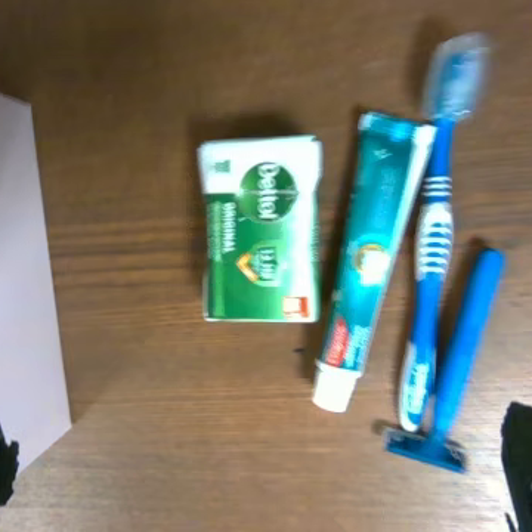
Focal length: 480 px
Let me know whether the green Dettol soap bar exceeds 3 centimetres in width. Reply YES or NO.
YES
Give me a length estimate for the green Dettol soap bar.
Best guess, 8.6 centimetres.
depth from camera for the blue-and-white toothbrush
It's roughly 21.3 centimetres from the lens.
